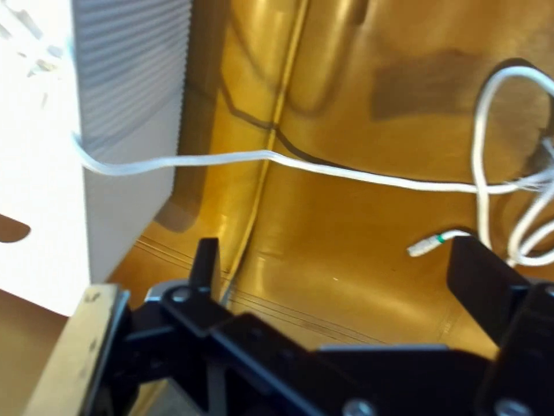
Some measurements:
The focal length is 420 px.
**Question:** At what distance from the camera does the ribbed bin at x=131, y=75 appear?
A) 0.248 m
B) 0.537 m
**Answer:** A)

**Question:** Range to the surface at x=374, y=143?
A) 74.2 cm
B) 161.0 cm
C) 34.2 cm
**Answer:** C)

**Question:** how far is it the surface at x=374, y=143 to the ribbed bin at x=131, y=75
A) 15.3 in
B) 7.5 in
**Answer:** B)

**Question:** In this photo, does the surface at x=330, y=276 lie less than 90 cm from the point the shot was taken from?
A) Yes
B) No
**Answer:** A)

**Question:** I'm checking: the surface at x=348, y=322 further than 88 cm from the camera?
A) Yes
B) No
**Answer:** B)

